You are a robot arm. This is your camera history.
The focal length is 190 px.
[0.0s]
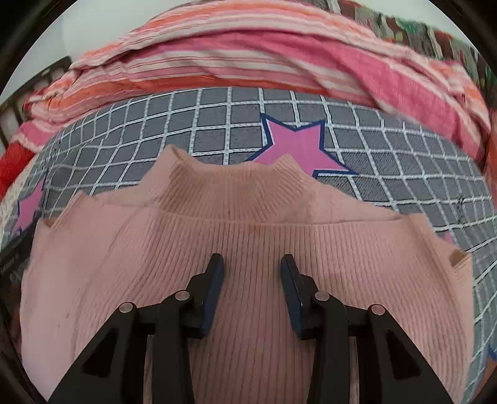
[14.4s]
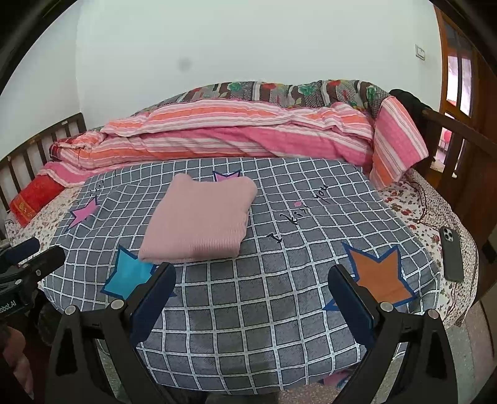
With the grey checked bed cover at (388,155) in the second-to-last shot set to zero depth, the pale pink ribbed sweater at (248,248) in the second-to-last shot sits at -0.07 metres.
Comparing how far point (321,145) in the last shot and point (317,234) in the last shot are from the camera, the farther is point (321,145) in the last shot.
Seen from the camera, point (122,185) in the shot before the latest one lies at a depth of 0.18 metres.
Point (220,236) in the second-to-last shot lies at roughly 0.13 metres from the camera.
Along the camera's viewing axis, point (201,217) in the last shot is 0.33 metres out.
